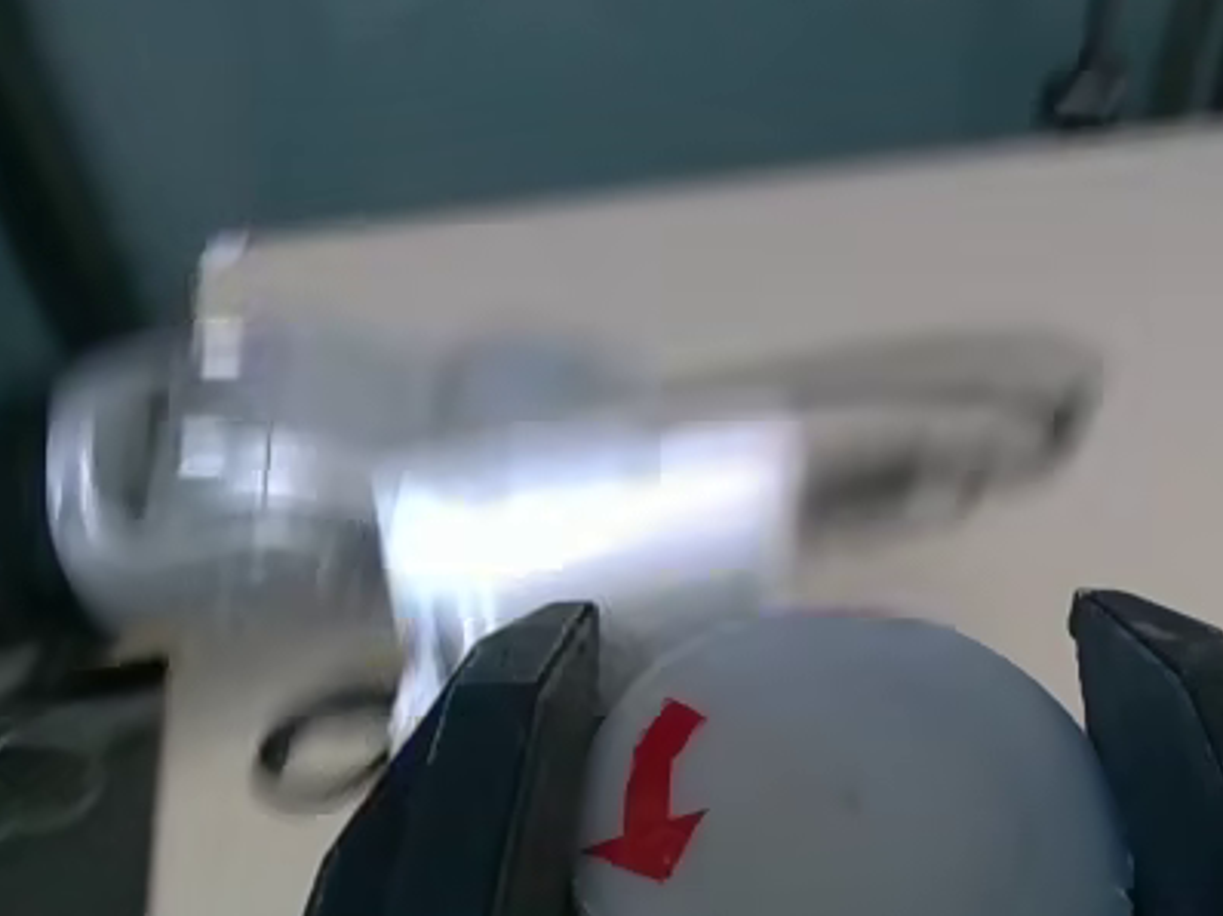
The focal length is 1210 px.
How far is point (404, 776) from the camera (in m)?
0.094
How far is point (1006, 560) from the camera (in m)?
0.497
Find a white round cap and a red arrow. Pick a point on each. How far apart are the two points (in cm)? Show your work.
White round cap: at (852, 877), depth: about 10.4 cm
Red arrow: at (652, 837), depth: about 10.6 cm
Offset in the image plane: about 1.8 cm
Depth offset = 10.6 - 10.4 = 0.2 cm
Distance = sqrt(offset in the image plane^2 + depth offset^2) = sqrt(1.8^2 + 0.2^2) = 1.8 cm
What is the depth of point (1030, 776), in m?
0.112
